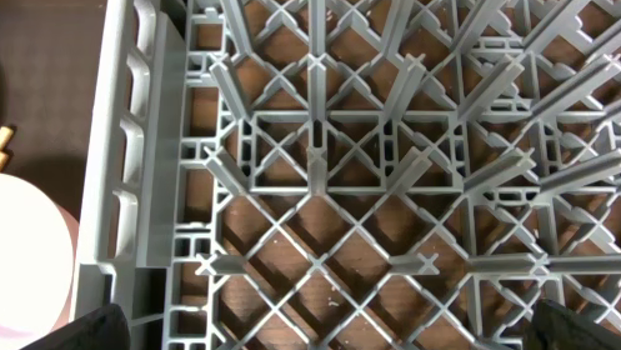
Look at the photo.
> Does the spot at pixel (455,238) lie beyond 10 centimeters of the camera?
yes
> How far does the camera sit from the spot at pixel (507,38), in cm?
~30.2 centimeters
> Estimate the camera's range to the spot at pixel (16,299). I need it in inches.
~10.8 inches
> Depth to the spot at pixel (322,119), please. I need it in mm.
~289 millimeters
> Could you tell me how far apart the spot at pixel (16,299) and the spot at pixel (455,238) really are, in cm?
~30.1 centimeters
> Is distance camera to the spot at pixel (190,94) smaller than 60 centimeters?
yes
